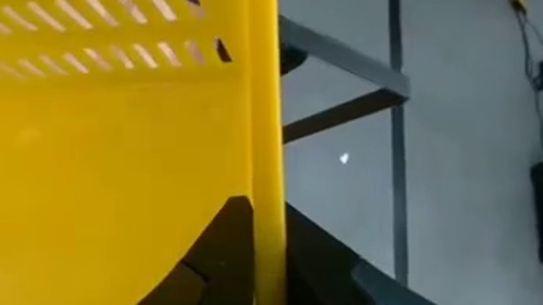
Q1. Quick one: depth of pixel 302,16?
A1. about 1696 mm

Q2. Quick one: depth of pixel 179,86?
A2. about 167 mm

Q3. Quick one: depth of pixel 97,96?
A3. about 173 mm

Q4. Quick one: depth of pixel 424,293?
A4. about 1759 mm

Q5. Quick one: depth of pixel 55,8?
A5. about 129 mm

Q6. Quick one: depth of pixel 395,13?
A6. about 2037 mm

